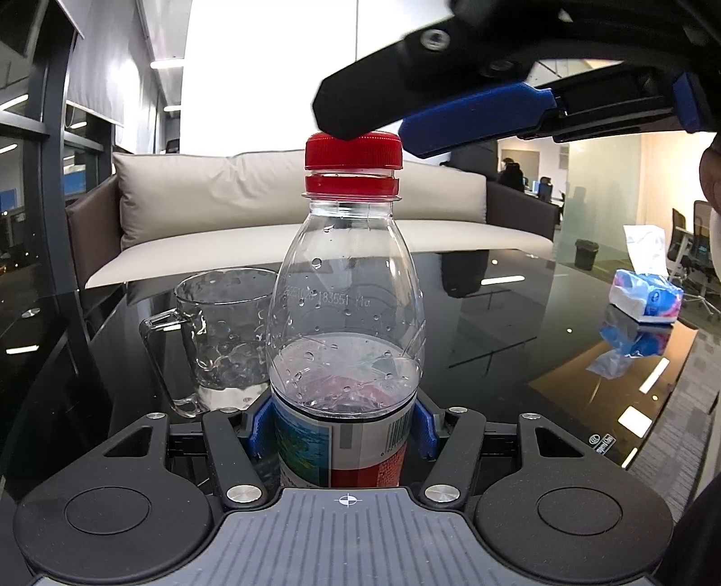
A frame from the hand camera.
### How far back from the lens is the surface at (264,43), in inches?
Estimated at 53.1 in.

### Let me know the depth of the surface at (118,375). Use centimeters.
The camera is 29.0 cm from the surface at (118,375).

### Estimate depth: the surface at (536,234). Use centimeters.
173.2 cm.

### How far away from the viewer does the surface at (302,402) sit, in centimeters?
Approximately 10.7 cm.

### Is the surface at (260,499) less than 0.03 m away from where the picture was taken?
No.

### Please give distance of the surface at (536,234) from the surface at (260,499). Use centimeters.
That's roughly 209.3 cm.

